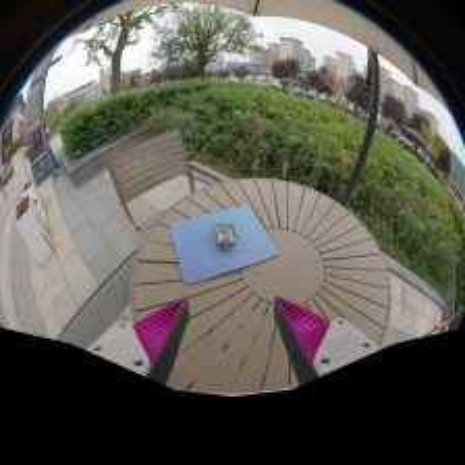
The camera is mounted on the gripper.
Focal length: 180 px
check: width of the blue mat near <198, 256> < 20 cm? nope
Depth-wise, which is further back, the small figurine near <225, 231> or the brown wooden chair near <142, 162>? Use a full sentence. Between the small figurine near <225, 231> and the brown wooden chair near <142, 162>, the greater distance from the camera belongs to the brown wooden chair.
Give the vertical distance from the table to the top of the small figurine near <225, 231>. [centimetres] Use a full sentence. The top of the small figurine near <225, 231> is 3 cm above the table.
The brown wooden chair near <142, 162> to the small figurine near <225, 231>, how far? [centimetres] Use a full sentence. A straight line from the brown wooden chair near <142, 162> to the small figurine near <225, 231> would be 70 cm long.
